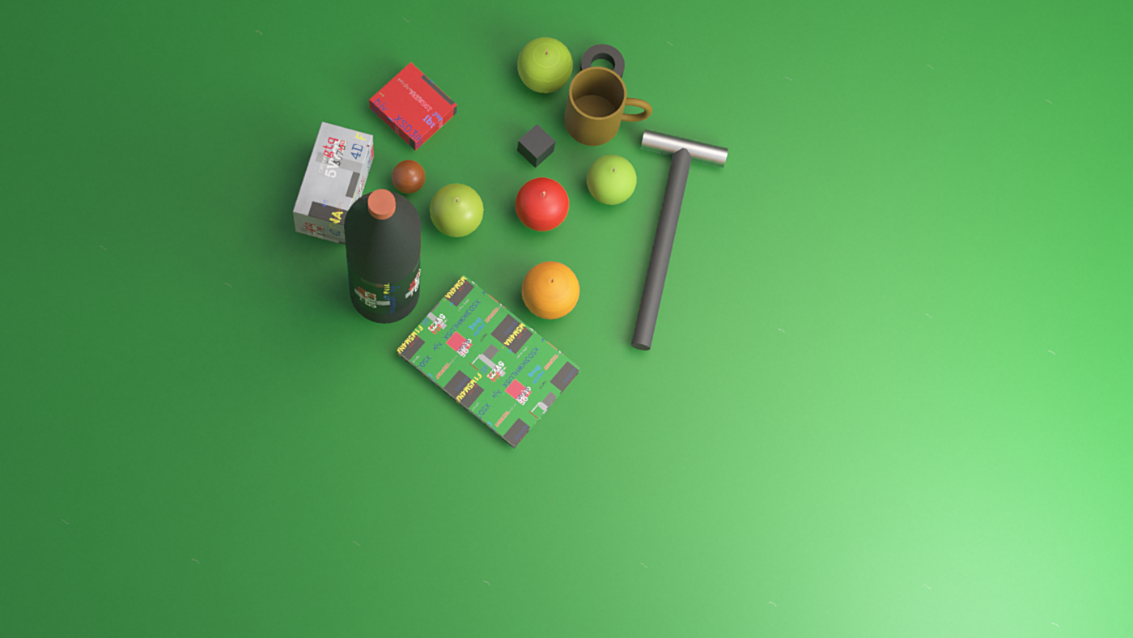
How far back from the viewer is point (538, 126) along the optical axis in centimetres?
257.4

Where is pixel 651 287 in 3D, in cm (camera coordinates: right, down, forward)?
(10.6, -4.0, 252.9)

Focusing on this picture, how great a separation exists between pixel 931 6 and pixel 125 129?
3.536 ft

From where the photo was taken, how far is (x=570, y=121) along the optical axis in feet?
8.46

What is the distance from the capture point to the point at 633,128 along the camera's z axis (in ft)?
8.60

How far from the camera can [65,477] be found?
2427mm

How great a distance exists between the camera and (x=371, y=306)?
2.46 m

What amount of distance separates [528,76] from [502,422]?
0.45m

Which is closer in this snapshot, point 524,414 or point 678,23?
point 524,414

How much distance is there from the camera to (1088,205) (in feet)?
8.65

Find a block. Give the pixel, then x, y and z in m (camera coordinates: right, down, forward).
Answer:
(536,146), at (-0.039, -0.220, 2.566)

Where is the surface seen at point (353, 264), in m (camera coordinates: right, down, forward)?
(-0.249, -0.064, 2.348)

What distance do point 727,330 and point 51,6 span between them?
969 mm

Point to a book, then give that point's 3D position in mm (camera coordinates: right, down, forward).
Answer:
[488,361], at (-97, 53, 2494)

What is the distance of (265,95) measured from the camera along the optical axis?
102.18 inches

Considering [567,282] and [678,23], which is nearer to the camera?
[567,282]

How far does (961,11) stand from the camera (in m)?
2.71

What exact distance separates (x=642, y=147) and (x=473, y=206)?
0.24 meters
